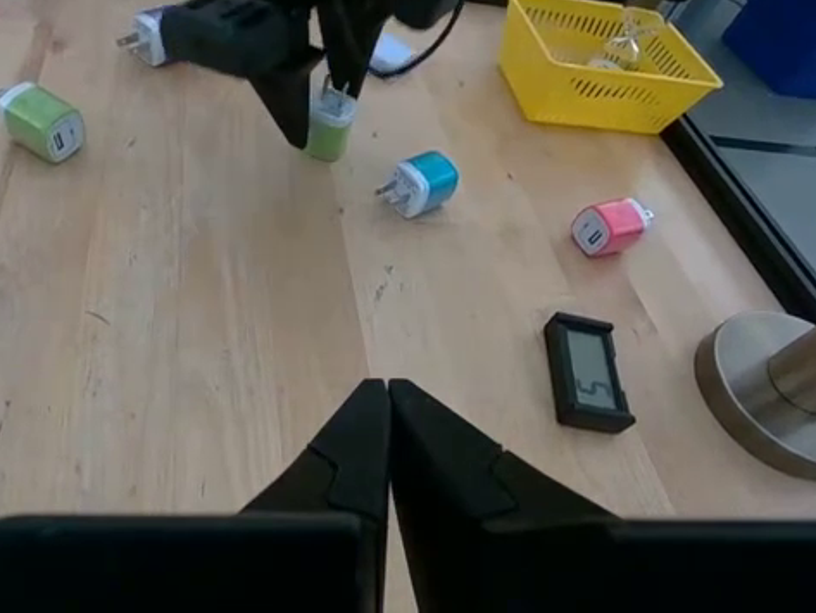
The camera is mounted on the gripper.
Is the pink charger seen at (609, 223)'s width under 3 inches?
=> Yes
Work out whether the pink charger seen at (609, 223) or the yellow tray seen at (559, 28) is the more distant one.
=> The yellow tray
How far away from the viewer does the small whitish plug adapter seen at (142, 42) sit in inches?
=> 15.1 inches
